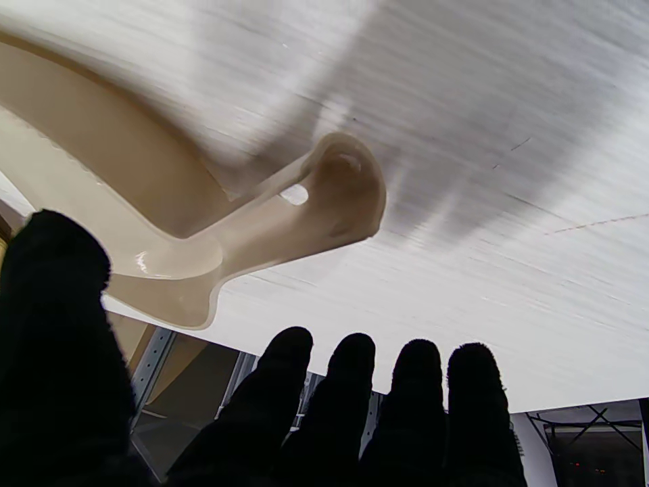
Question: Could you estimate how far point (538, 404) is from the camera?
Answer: Approximately 41.6 centimeters

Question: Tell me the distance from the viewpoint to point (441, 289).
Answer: Approximately 25.2 centimeters

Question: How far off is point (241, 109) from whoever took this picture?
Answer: Approximately 16.5 centimeters

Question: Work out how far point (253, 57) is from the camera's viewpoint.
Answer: Approximately 14.3 centimeters

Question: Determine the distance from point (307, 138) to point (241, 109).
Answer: Approximately 3.1 centimeters

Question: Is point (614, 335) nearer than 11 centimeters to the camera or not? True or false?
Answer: False

